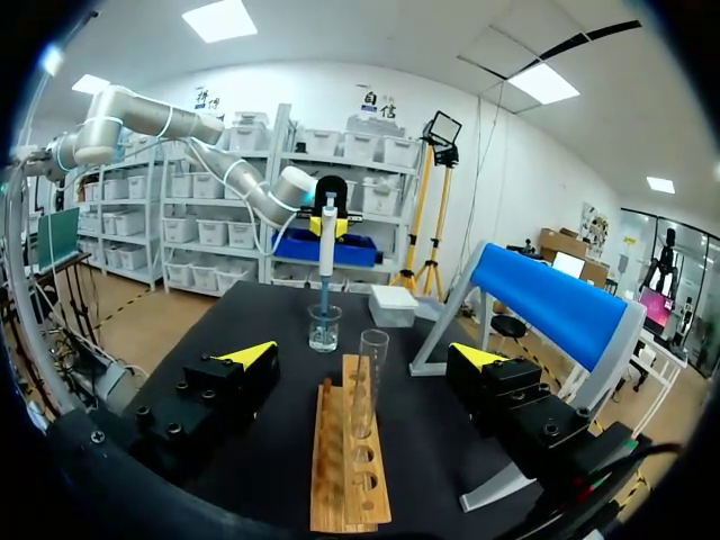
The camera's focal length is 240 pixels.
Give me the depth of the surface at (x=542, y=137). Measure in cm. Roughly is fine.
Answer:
230 centimeters
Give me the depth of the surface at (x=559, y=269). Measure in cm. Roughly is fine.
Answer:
157 centimeters
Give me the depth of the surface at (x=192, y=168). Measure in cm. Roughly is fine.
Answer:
194 centimeters
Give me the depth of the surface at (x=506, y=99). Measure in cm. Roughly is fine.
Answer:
194 centimeters
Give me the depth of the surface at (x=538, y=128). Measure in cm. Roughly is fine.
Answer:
227 centimeters
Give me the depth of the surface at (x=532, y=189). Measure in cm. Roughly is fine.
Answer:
248 centimeters
